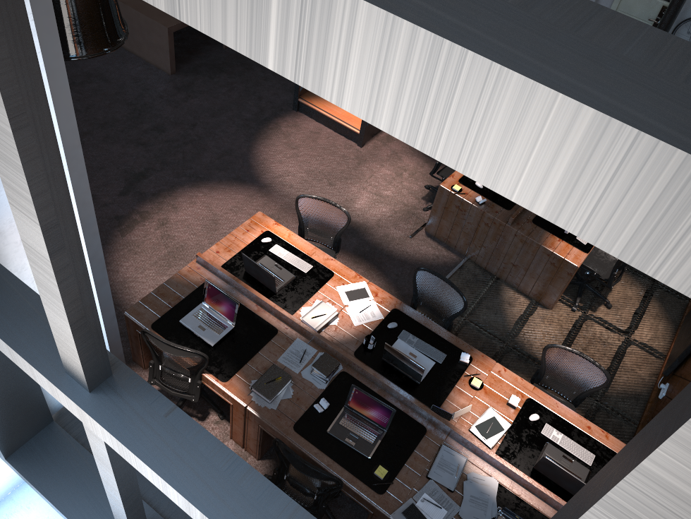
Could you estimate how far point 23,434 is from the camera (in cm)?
174

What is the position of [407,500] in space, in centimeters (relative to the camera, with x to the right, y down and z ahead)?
(45, 175, 455)

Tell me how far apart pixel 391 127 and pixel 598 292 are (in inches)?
293

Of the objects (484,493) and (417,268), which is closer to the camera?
(484,493)

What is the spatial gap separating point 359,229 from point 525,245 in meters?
1.91

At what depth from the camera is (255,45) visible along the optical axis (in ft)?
1.13

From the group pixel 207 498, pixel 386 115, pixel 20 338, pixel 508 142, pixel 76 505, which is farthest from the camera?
pixel 76 505

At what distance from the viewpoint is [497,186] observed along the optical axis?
0.99 ft

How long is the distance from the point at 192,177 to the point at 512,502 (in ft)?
16.8

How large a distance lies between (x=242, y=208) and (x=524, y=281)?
3.35m

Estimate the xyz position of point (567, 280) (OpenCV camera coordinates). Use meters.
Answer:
(2.37, 0.23, 6.65)

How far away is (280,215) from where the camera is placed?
7.39 m

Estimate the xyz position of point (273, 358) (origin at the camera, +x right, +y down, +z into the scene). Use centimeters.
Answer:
(-59, 82, 520)

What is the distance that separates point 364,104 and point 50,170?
1.76ft

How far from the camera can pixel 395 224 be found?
24.9 feet

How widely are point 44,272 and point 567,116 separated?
0.77 metres

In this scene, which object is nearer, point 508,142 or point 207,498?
point 508,142

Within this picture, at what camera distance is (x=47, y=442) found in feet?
5.83

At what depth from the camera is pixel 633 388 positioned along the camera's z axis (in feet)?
21.1

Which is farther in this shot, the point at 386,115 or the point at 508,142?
the point at 386,115

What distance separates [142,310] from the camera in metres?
5.33

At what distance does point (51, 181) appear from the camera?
2.41 feet

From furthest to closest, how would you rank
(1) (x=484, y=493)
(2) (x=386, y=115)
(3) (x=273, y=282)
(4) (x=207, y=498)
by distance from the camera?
1. (3) (x=273, y=282)
2. (1) (x=484, y=493)
3. (4) (x=207, y=498)
4. (2) (x=386, y=115)
